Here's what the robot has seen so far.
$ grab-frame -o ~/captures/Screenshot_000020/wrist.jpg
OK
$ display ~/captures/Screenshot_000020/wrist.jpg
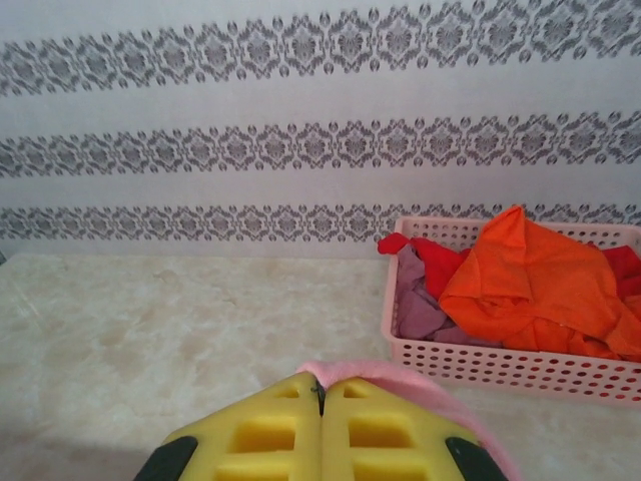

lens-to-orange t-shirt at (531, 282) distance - 43.6 cm.
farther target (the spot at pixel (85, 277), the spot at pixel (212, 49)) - The spot at pixel (85, 277).
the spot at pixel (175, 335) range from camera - 57.2 cm.
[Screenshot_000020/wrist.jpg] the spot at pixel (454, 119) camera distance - 52.3 cm.
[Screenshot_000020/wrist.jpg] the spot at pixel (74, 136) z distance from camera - 62.2 cm.
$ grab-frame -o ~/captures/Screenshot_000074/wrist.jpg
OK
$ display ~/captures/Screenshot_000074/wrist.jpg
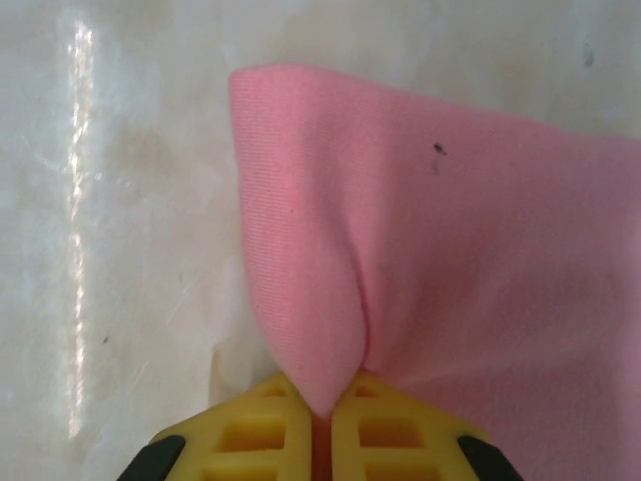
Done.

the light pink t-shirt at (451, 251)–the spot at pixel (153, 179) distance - 7.1 cm.
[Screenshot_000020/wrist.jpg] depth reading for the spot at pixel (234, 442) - 6.6 cm.
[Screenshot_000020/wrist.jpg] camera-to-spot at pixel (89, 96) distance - 57.9 cm.
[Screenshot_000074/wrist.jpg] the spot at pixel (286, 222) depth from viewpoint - 7.9 cm.
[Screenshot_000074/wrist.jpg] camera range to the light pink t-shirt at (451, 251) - 9.5 cm.
